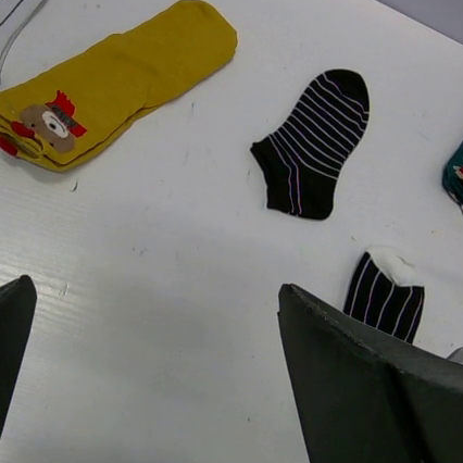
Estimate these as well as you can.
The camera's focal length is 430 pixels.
Input: Pushing it toward the image centre, which direction does the yellow sock at 61,117 go: right or left?
Output: right
Input: Measuring each object's horizontal distance from the right edge of the image, which is farther, the black-and-white sock at 300,159 or the yellow sock at 61,117?
Output: the yellow sock
